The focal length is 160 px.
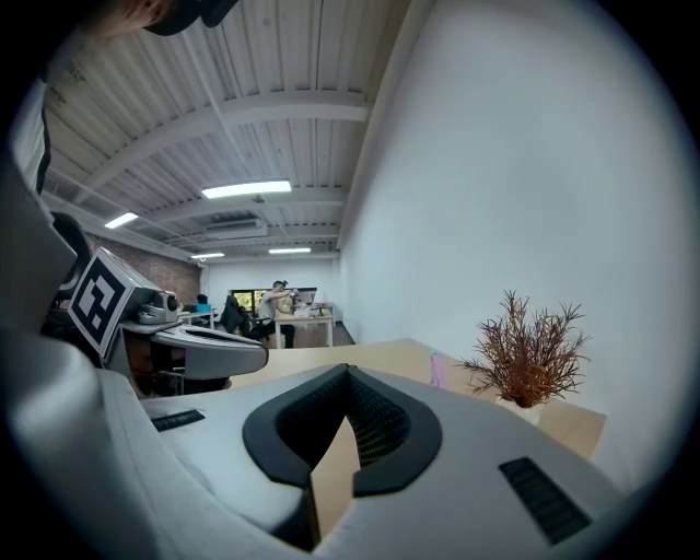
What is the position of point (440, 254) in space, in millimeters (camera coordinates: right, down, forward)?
(482, -130, 817)

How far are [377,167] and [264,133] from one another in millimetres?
1818

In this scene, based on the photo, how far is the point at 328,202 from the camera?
11.074 ft

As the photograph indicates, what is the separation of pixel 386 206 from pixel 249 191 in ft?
6.986

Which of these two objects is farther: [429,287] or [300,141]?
[300,141]

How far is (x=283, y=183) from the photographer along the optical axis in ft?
6.956

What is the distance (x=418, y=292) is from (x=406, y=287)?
17.5 cm

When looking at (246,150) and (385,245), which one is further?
(246,150)

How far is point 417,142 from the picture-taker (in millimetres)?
876

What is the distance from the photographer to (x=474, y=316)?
590 millimetres

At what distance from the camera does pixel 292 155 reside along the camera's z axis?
2354mm

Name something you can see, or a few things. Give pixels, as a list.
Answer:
- pink nozzle [438,369]

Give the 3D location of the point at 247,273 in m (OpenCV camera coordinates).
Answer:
(-3.717, -0.167, 5.441)

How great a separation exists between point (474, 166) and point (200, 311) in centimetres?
577.0

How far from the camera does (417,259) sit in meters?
1.059

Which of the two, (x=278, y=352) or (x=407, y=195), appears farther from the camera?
(x=407, y=195)

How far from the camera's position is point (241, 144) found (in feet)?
6.206

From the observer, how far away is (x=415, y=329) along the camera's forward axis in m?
1.084
